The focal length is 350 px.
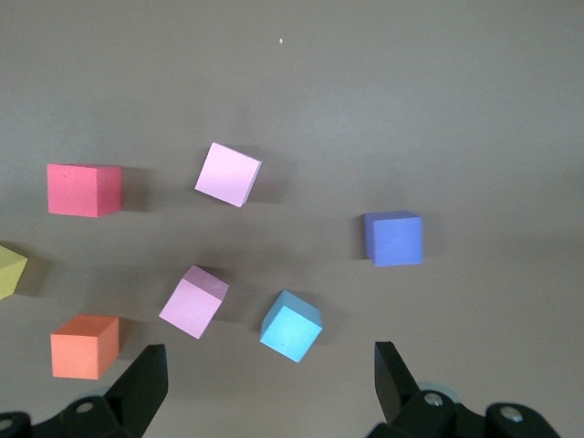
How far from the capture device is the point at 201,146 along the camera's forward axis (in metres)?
0.474

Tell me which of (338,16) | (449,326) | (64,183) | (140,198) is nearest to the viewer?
(64,183)

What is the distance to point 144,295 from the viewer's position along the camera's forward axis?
1.670 feet

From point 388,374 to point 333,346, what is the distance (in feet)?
1.391

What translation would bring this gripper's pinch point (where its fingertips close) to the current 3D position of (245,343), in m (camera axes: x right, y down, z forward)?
(-0.062, 0.123, 0.360)

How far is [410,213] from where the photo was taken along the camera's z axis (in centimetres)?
47.8

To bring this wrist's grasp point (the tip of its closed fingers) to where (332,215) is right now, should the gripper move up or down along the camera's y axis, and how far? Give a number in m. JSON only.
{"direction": "up", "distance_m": 0.066}

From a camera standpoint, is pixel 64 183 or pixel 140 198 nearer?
pixel 64 183

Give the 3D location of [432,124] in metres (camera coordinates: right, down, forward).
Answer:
(0.186, -0.129, 0.474)

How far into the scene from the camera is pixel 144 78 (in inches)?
18.00

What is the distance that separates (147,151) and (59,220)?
160 millimetres

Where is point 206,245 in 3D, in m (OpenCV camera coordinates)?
(-0.123, 0.035, 0.498)

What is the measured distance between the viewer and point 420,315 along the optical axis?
1.707 ft

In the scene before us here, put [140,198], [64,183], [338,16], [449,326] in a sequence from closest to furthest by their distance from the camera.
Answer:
[64,183] → [338,16] → [140,198] → [449,326]

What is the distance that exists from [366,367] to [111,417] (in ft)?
1.616

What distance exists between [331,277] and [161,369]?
0.380m

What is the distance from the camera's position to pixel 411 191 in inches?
19.24

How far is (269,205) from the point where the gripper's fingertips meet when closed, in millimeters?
336

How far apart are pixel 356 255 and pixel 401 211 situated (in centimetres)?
8.7

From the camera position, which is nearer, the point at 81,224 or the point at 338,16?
the point at 338,16

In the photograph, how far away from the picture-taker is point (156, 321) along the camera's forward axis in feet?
1.693

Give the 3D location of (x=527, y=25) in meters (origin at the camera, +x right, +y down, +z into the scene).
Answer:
(0.303, -0.253, 0.454)

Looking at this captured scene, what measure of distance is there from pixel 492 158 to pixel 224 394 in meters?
0.521

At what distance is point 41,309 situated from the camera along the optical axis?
511 millimetres

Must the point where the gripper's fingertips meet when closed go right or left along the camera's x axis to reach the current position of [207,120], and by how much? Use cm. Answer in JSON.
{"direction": "left", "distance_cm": 10.4}

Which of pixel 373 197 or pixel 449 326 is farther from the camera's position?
pixel 449 326

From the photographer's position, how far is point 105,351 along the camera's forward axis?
0.479 meters
